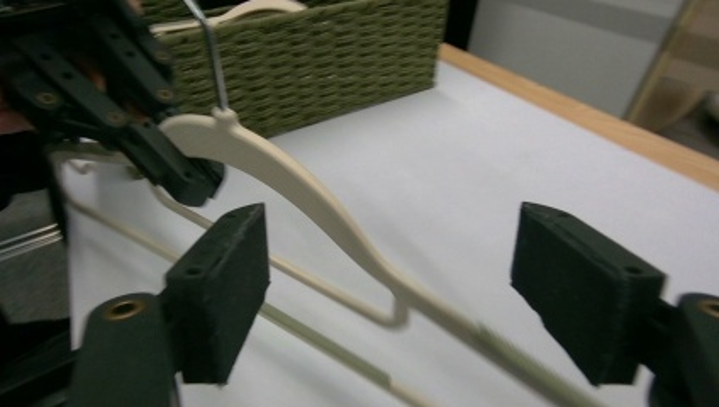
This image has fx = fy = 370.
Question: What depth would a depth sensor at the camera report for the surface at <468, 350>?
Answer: The surface at <468, 350> has a depth from the camera of 0.223 m.

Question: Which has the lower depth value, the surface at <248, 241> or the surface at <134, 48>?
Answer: Between the surface at <248, 241> and the surface at <134, 48>, the one more in the foreground is the surface at <248, 241>.

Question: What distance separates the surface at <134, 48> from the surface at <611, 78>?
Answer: The 3D distance between the surface at <134, 48> and the surface at <611, 78> comes to 1.529 m.

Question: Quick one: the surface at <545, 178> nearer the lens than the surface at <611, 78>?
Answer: yes

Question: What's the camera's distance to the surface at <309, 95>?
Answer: The estimated depth of the surface at <309, 95> from the camera is 0.398 m.

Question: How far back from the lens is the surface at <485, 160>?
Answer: Looking through the camera, the surface at <485, 160> is about 0.367 m away.

